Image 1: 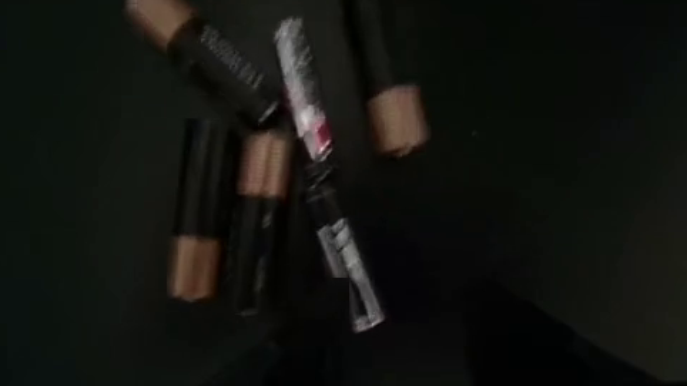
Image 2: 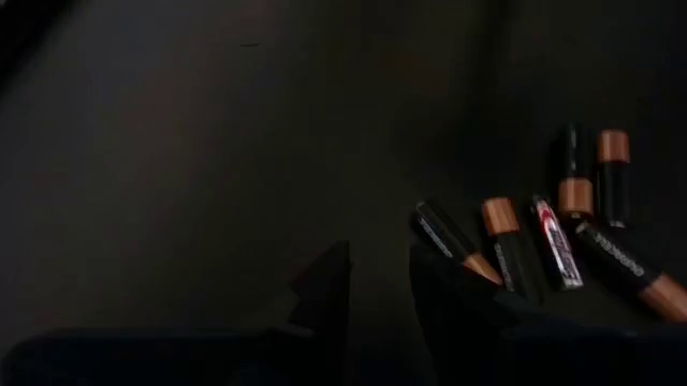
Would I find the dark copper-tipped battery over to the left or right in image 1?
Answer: left
